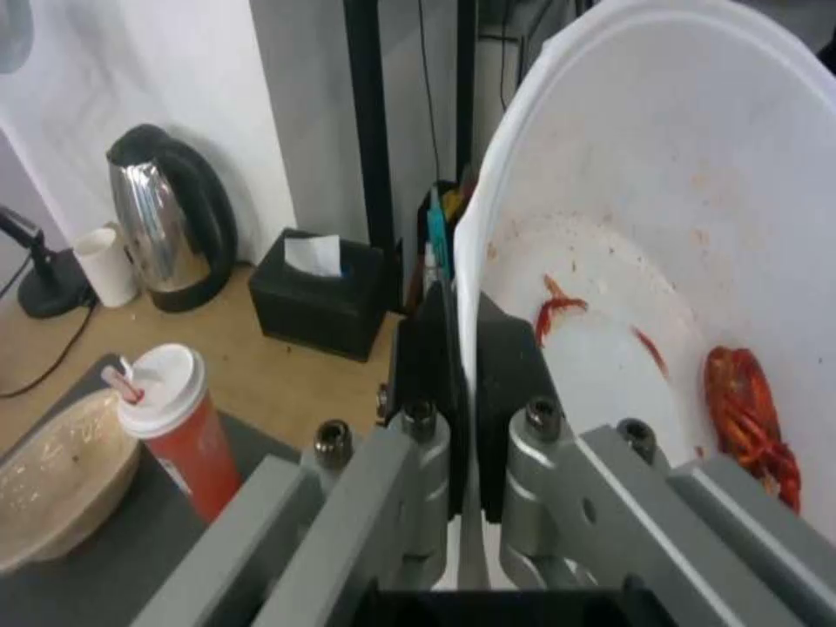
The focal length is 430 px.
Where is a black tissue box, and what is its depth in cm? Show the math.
Position in the image: (326, 314)
Opposite edges: (254, 274), (385, 309)
Size in pixels = √((385 − 254)² + (309 − 274)²) = 136 px
Physical size ≈ 22.2 cm
Depth = focal length × physical size ÷ size in pixels = 430 × 22.2 ÷ 136 = 70.2 cm
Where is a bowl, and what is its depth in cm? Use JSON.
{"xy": [65, 480], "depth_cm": 57.4}
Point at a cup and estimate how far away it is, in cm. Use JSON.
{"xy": [175, 421], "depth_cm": 43.3}
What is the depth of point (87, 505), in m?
0.503
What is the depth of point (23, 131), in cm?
100.2
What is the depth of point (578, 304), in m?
0.198
